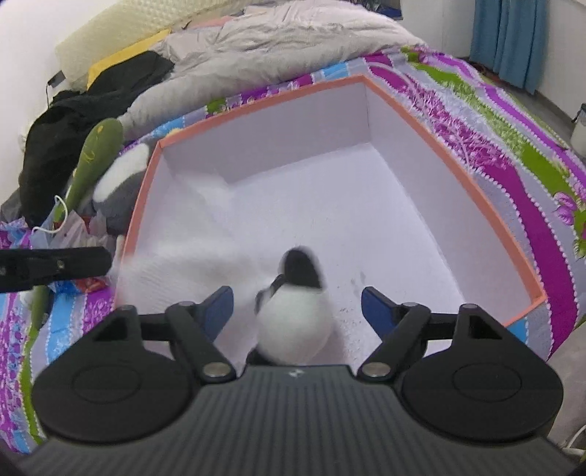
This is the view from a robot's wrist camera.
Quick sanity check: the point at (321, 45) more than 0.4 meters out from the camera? Yes.
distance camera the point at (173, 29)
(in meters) 1.301
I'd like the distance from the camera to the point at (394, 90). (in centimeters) 48.8
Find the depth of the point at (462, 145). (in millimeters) 364
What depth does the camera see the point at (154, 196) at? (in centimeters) 30.0
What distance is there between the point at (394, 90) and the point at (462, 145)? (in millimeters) 207
